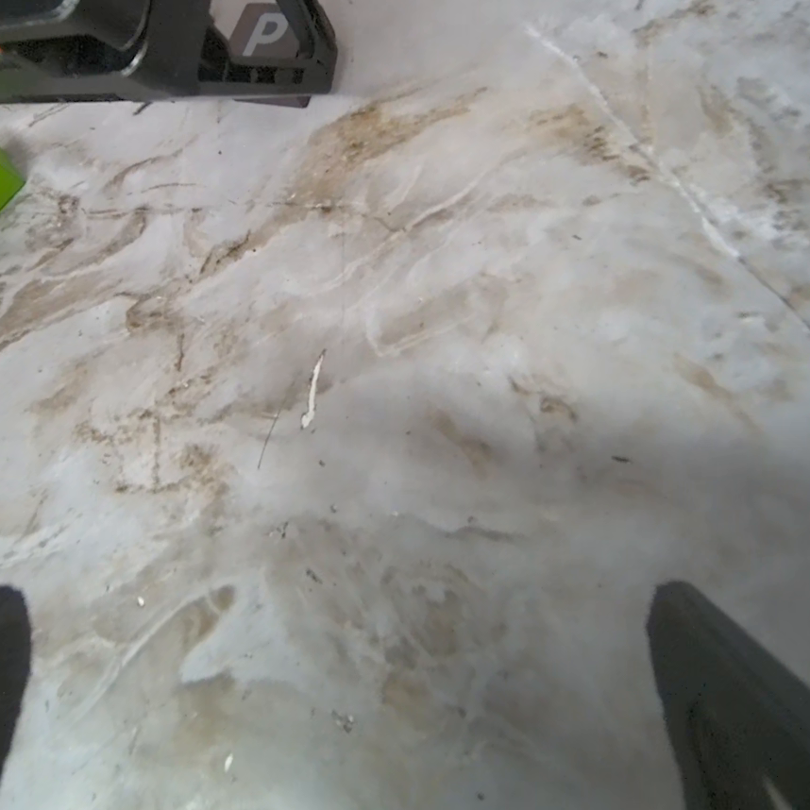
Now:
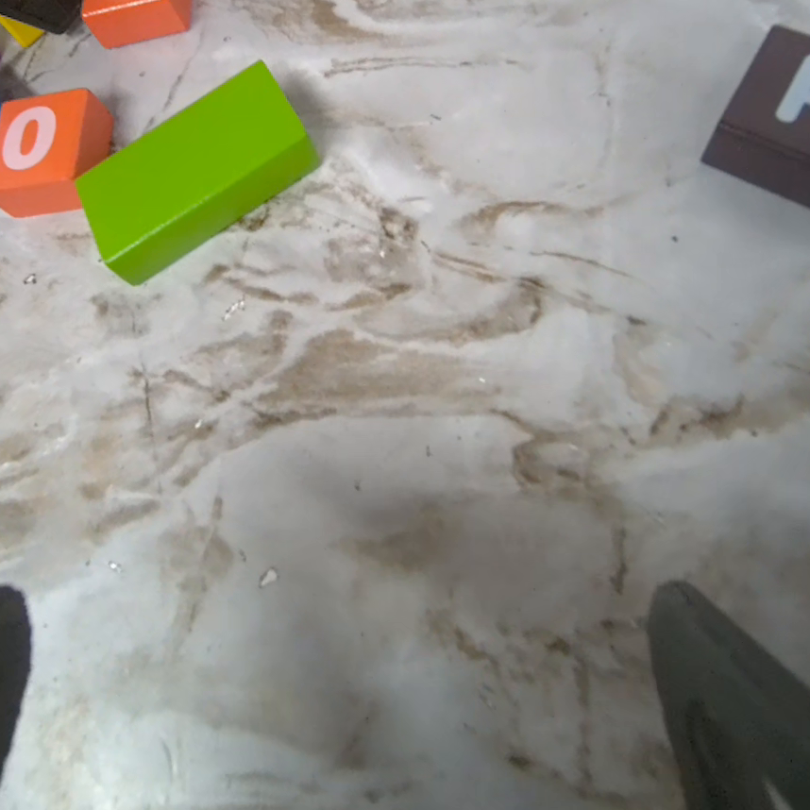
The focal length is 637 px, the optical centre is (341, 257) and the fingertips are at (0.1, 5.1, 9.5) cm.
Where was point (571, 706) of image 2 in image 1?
[150, 445]
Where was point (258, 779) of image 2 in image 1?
out of view
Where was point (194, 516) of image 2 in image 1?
out of view
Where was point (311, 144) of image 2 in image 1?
[18, 172]
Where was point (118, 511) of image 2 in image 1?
out of view
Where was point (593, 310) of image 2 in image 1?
[173, 212]
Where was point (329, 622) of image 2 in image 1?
[21, 455]
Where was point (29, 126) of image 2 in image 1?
out of view
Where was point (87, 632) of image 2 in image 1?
out of view
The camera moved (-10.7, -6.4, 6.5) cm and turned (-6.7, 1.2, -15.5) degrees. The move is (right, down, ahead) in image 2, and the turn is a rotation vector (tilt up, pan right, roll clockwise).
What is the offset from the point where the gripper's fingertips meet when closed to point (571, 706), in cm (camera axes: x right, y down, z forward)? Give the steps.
In image 1: (150, 445)
Lens distortion: small
Without the rotation = (150, 445) rotated by (6.7, -1.2, 15.5) degrees = (107, 310)
Shift in x = 107 - 571 = -464 px
Pixels from centre = 107 - 341 = -234 px
Depth = (focal length * move right - pixels from centre * move ahead) / shift = (637 * (-10.7) - (-234) * 6.5) / (-464) = (-6815.9 - (-1521)) / (-464) = -5294.9 / (-464) = 11.4 cm
Right of the camera ~ 4.1 cm
Down from the camera ~ 7.5 cm
From the fingertips = (right, down, depth) - fingertips = (4.1, 7.5, 11.4) - (0.1, 5.1, 9.5) = (4.0, 2.4, 1.9) cm
Between the fingers? no
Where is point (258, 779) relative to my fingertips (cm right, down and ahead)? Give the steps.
In image 1: out of view, so can't triangulate
Depth by eye ~ 12.2 cm
Right of the camera ~ -1.6 cm
Down from the camera ~ 9.3 cm
From the fingertips = (right, down, depth) - fingertips = (-1.6, 9.3, 12.2) - (0.1, 5.1, 9.5) = (-1.7, 4.2, 2.7) cm
Between the fingers? no
